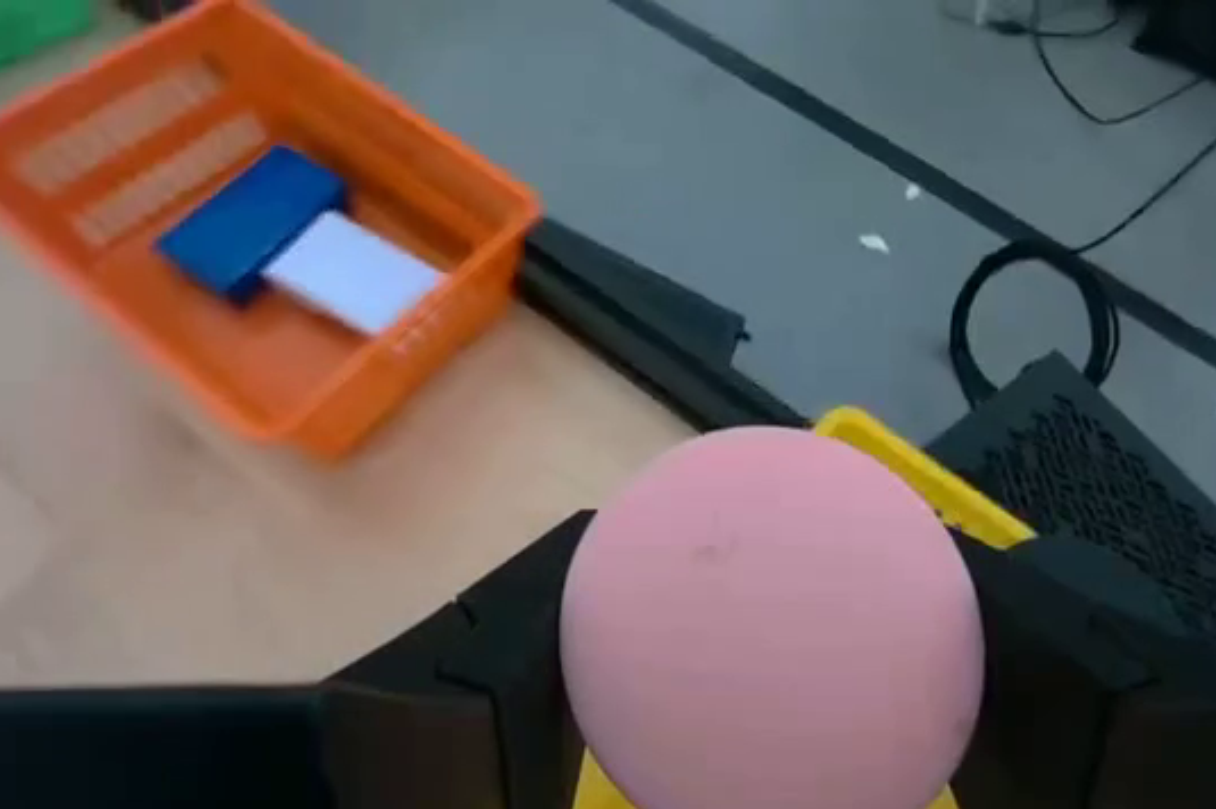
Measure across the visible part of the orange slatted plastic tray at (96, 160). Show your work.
Physical size ≈ 15.1 cm
Edge pixels: (96, 62), (442, 363)
Apparent size = √((442 - 96)² + (363 - 62)²) = 459 px
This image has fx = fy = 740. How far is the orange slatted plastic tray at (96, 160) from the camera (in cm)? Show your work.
Depth = focal length · physical size / apparent size = 740 · 15.1 / 459 = 24.3 cm
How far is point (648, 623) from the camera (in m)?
0.07
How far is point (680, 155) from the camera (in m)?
1.50
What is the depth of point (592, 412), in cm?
26.7
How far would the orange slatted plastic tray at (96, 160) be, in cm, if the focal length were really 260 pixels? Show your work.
Depth = focal length · physical size / apparent size = 260 · 15.1 / 459 = 8.6 cm
